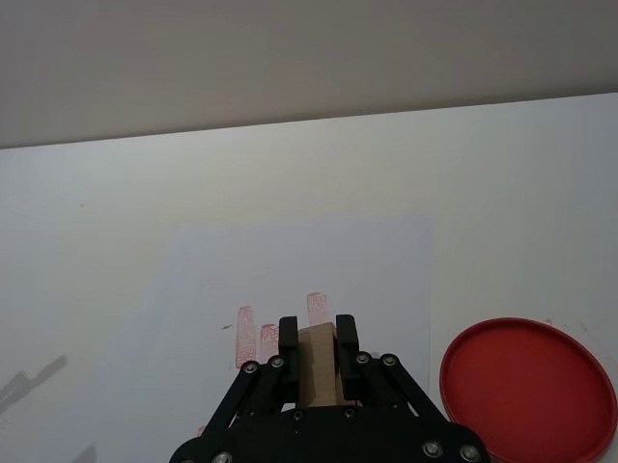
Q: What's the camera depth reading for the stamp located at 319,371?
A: The z-distance from the camera to the stamp located at 319,371 is 6.0 inches.
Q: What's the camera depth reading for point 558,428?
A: The z-distance from the camera to point 558,428 is 6.6 inches.
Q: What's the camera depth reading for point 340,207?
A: The z-distance from the camera to point 340,207 is 11.6 inches.
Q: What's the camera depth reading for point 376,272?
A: The z-distance from the camera to point 376,272 is 9.8 inches.
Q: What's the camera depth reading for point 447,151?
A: The z-distance from the camera to point 447,151 is 12.1 inches.
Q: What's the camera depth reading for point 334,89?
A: The z-distance from the camera to point 334,89 is 15.7 inches.
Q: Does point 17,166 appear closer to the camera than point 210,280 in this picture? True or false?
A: False.
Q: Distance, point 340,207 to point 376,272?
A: The distance of point 340,207 from point 376,272 is about 2.7 inches.
